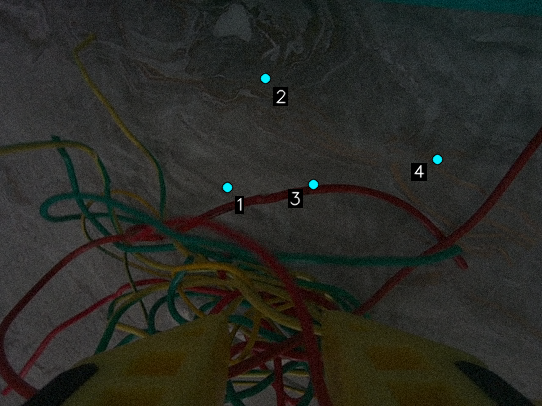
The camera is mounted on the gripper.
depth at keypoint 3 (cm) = 15.3
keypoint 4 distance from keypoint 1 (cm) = 9.6
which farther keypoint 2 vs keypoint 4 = keypoint 2
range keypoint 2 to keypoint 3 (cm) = 5.7
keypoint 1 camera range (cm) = 16.5
